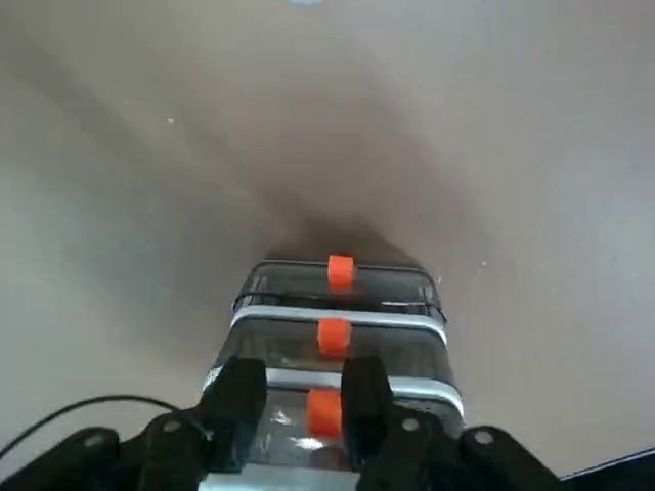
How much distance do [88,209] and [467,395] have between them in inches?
12.82

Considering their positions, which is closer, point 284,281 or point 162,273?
point 284,281

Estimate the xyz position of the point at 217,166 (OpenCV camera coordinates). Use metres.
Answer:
(-0.072, -0.053, 0.250)

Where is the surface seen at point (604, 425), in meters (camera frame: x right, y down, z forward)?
(0.232, 0.149, 0.333)

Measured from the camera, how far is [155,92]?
23.1 centimetres

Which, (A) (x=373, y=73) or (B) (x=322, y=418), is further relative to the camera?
(A) (x=373, y=73)

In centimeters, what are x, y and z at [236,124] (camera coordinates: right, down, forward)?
(-5.6, -7.5, 23.6)

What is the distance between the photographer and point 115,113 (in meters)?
0.24

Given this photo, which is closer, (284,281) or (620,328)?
(284,281)

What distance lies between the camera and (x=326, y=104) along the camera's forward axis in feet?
0.74

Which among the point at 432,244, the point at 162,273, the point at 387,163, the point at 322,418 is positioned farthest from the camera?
the point at 162,273

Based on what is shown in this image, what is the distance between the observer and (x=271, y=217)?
26.4 cm

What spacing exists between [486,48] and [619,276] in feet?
0.58

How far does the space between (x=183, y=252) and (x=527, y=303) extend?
248mm

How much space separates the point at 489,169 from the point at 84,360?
0.37m

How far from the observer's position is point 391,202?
25.1 centimetres

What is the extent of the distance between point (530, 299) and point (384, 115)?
0.17 meters

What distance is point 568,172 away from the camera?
0.23 meters

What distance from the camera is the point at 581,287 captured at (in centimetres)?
26.9

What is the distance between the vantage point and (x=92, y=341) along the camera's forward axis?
1.109 ft

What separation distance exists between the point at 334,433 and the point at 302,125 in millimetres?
166

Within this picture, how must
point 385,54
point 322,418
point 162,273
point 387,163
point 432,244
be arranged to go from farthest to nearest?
point 162,273 → point 432,244 → point 387,163 → point 385,54 → point 322,418

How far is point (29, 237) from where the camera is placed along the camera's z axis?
29.0cm
